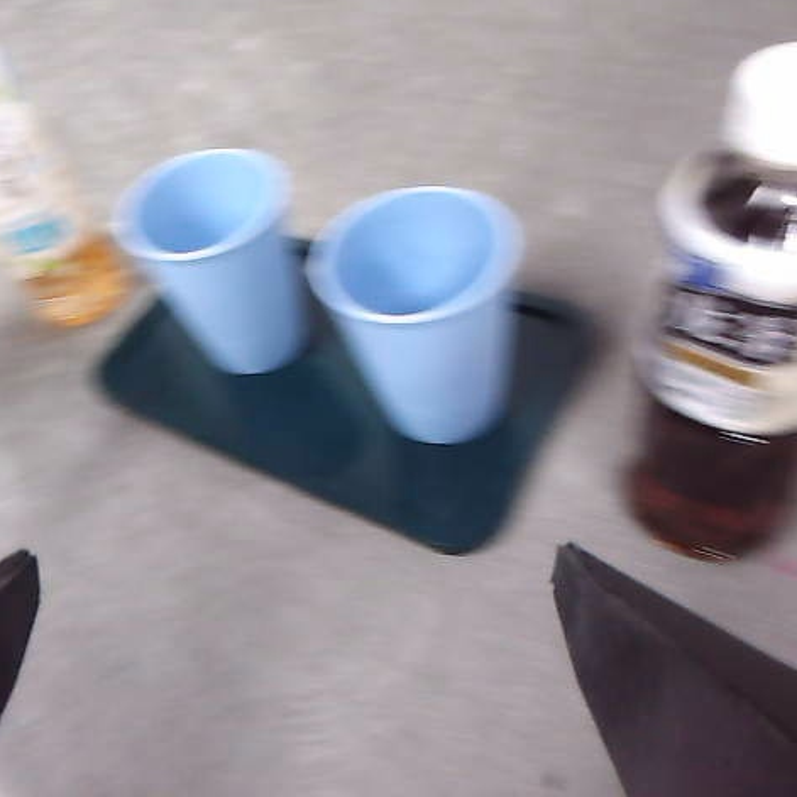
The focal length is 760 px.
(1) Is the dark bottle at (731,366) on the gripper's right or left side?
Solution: right
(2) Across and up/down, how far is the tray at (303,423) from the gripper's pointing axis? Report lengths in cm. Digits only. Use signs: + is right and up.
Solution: 0.4, -9.9
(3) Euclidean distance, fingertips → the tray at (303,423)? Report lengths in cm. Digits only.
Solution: 30.0
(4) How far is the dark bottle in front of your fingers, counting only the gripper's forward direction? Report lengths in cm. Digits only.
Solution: 11.6
